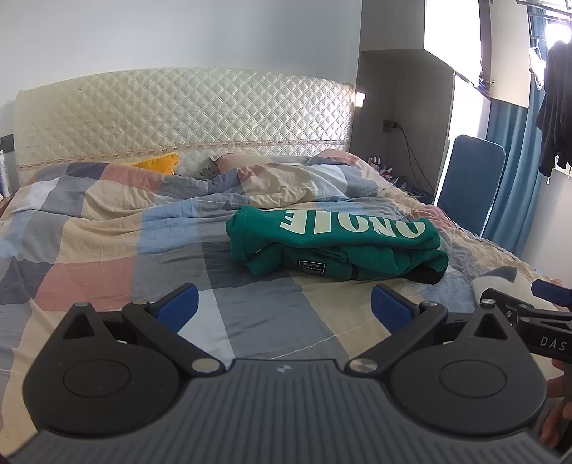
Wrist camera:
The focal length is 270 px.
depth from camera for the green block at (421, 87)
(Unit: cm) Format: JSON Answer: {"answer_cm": null}
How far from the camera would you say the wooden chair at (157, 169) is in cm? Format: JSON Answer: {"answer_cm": null}
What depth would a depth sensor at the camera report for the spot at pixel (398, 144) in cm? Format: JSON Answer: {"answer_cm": 159.3}
